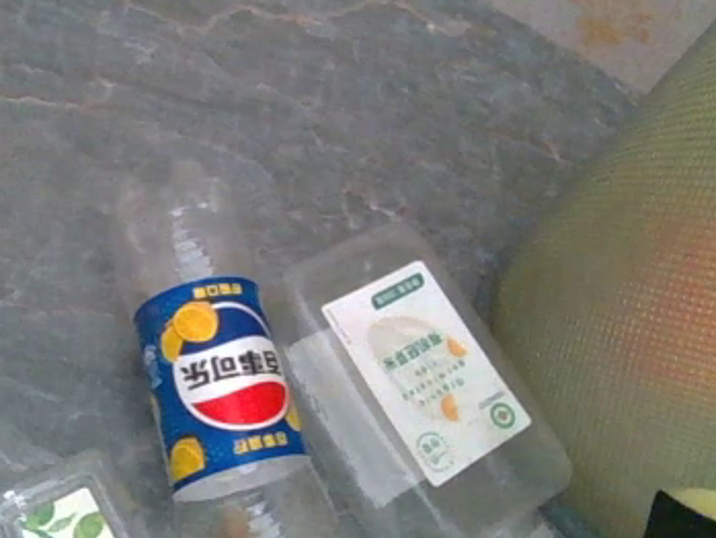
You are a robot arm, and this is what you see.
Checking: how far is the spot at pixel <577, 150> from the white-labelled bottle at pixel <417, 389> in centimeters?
25.6 centimeters.
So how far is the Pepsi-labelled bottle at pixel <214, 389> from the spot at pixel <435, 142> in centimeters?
24.8 centimeters.
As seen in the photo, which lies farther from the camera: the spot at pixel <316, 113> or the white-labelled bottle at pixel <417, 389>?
The spot at pixel <316, 113>.
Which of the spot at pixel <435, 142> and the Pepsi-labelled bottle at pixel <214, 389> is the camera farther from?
The spot at pixel <435, 142>.
